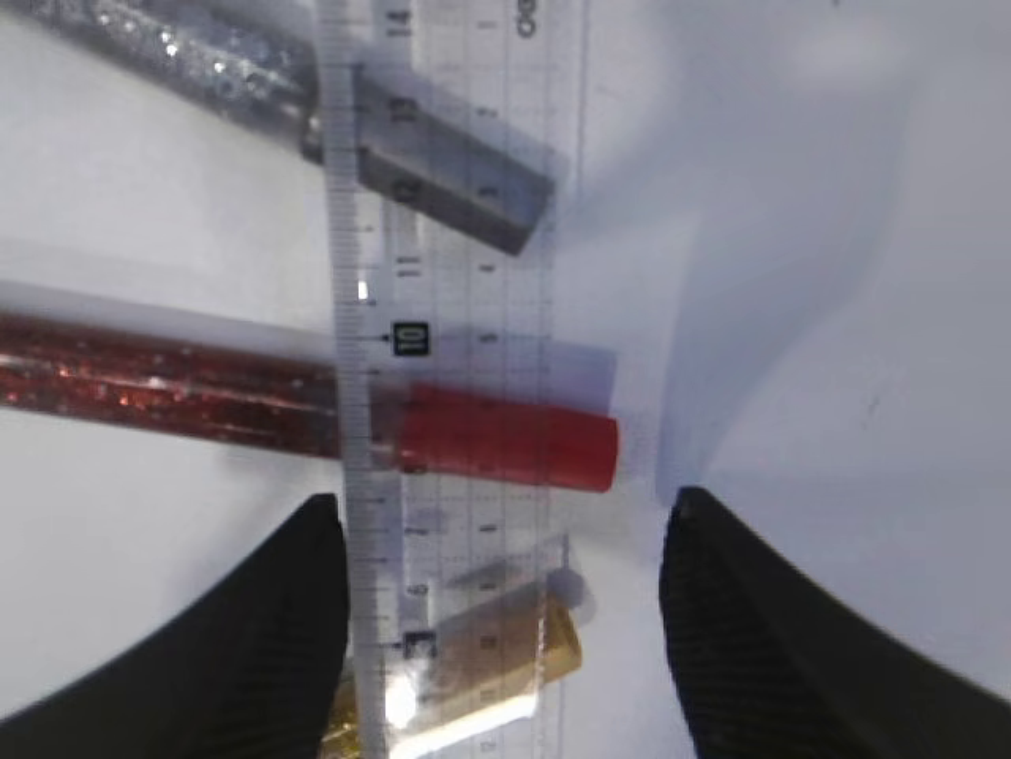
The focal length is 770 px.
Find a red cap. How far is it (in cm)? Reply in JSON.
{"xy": [506, 445], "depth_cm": 11.8}
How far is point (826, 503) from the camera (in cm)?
13.2
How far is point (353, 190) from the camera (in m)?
0.106
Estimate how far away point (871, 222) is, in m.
0.118
